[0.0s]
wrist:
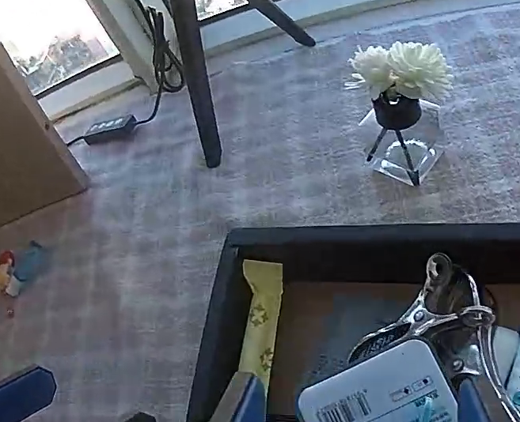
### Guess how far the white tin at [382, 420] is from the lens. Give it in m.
0.190

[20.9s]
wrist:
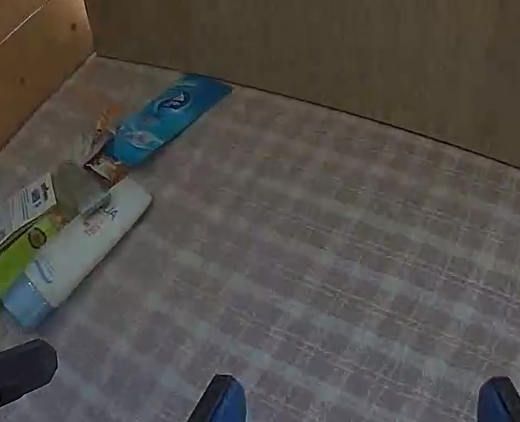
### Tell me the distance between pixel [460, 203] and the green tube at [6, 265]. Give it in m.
0.361

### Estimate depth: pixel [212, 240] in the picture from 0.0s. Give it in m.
0.360

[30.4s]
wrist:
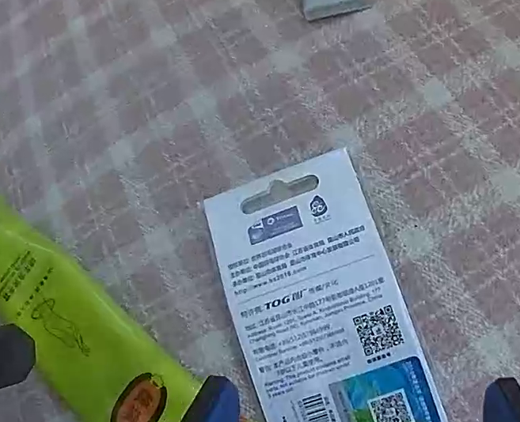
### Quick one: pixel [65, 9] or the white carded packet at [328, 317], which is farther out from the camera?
pixel [65, 9]

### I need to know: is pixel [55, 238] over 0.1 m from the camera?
Yes

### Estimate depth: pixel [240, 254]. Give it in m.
0.172

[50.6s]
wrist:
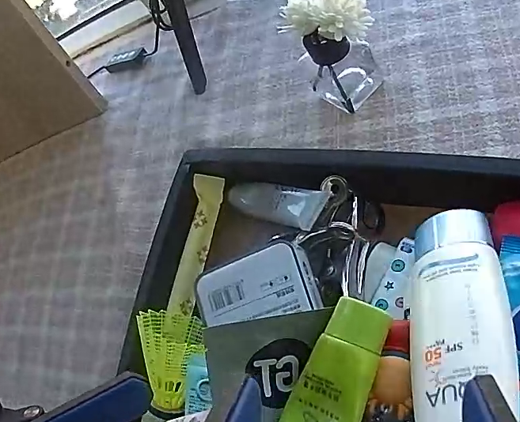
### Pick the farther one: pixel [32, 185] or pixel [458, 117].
pixel [32, 185]

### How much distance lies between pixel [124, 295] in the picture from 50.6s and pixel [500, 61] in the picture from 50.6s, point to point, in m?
0.357

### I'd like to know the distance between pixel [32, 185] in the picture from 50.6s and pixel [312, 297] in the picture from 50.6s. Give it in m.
0.447

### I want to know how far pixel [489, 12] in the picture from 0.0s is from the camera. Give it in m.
0.391

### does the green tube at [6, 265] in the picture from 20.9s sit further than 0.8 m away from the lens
No

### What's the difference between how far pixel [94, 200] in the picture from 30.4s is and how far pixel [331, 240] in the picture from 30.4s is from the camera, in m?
0.035

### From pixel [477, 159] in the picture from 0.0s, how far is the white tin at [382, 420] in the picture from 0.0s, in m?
0.202

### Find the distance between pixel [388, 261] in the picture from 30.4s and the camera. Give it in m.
0.157

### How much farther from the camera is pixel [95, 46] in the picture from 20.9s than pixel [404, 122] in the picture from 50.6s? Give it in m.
0.196

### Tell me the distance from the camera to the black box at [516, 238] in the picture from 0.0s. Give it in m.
0.221

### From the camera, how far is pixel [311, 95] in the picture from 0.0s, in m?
0.406

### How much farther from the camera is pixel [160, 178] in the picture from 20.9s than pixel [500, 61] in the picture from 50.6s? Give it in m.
0.076

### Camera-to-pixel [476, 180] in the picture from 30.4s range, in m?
0.157

